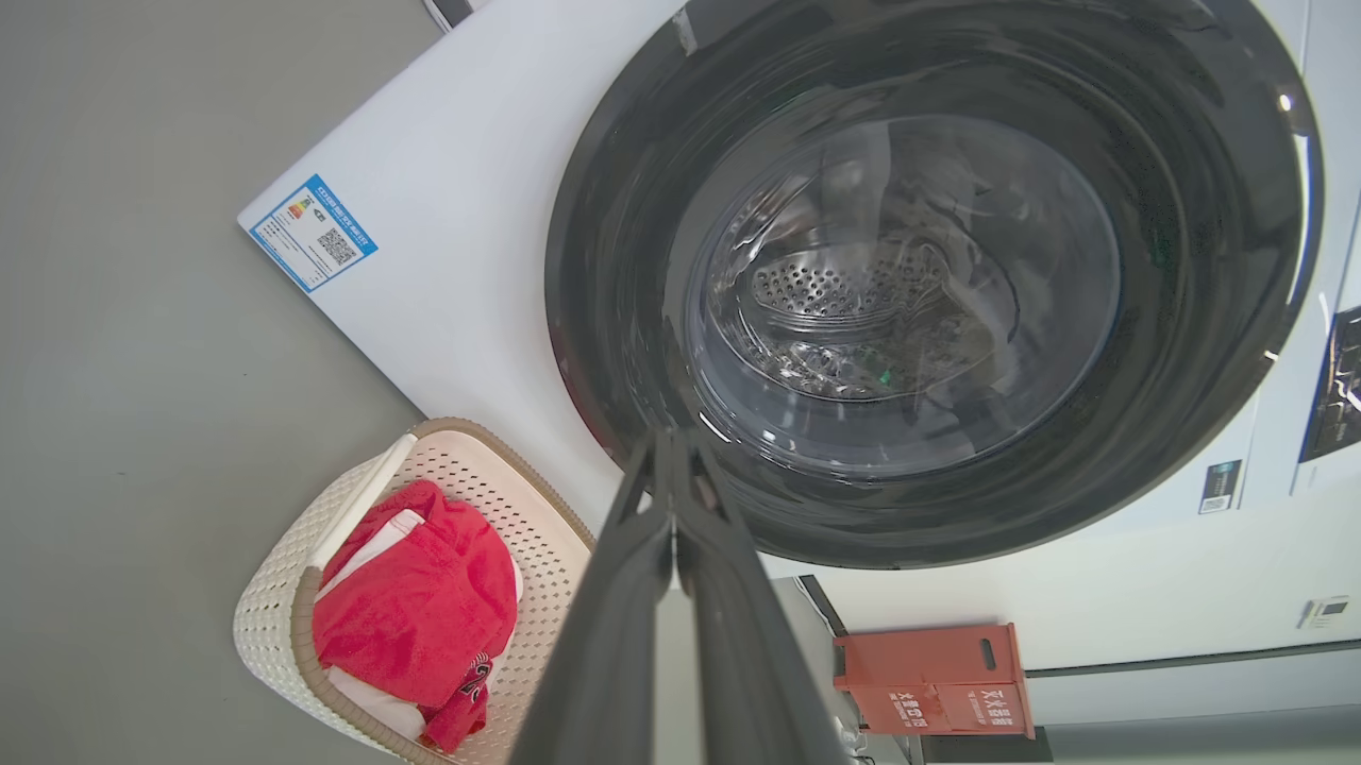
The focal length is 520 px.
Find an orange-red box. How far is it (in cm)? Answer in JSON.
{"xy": [933, 681], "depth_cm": 112.0}
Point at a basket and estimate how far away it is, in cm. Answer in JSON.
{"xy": [447, 453], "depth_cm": 45.5}
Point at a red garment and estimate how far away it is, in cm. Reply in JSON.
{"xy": [413, 617], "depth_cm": 40.4}
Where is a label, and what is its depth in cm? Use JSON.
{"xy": [309, 235], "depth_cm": 42.3}
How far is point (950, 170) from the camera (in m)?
0.315
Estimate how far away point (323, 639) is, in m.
0.358
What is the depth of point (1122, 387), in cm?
35.0
